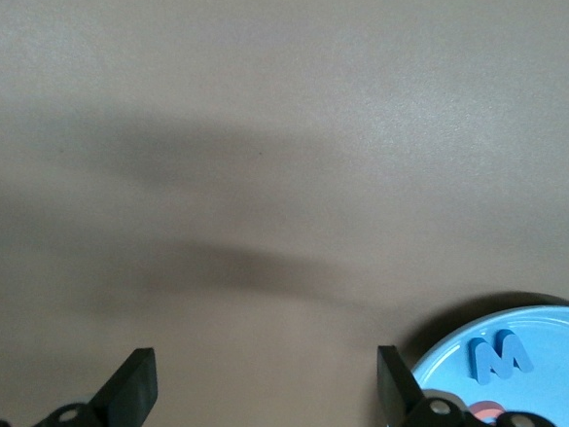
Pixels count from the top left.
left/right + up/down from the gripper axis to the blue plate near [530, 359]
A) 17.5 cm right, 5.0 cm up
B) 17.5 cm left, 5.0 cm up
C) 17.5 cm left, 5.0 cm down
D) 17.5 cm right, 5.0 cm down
D
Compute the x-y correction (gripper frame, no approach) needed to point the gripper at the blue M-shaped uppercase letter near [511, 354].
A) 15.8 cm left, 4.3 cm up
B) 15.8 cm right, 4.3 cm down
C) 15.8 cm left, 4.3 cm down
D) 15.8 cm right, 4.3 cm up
B
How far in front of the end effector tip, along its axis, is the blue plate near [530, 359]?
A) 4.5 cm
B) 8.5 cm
B
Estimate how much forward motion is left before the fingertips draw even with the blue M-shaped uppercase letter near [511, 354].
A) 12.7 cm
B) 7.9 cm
B
